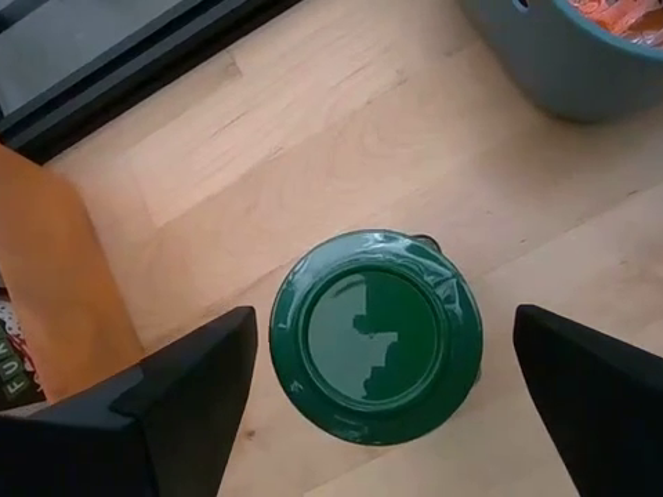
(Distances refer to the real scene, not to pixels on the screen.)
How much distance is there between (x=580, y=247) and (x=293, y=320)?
0.143 m

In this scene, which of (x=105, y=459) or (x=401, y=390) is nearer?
(x=105, y=459)

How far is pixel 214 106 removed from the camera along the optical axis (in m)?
0.224

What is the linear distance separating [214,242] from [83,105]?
0.093 meters

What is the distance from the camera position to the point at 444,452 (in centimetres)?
18.5

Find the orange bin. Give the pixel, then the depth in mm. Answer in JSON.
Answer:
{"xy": [32, 262], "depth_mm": 175}

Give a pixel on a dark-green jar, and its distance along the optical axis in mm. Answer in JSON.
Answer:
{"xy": [376, 336], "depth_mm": 91}

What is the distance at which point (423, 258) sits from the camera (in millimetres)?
90

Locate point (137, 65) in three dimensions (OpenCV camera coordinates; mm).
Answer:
(-92, -87, 214)

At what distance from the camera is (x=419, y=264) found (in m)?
0.090

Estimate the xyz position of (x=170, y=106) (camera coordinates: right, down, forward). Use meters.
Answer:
(-0.082, -0.072, 0.229)

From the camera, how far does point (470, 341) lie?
0.088 m

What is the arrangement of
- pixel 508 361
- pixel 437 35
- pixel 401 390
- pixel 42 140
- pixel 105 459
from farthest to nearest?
pixel 42 140 → pixel 437 35 → pixel 508 361 → pixel 401 390 → pixel 105 459

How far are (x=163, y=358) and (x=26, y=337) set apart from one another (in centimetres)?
11.0

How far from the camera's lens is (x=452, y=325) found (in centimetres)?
8.8

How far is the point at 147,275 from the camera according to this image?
0.222m

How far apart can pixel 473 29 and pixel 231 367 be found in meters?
0.187

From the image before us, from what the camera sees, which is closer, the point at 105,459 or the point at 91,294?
the point at 105,459

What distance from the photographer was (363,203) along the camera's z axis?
0.204 metres
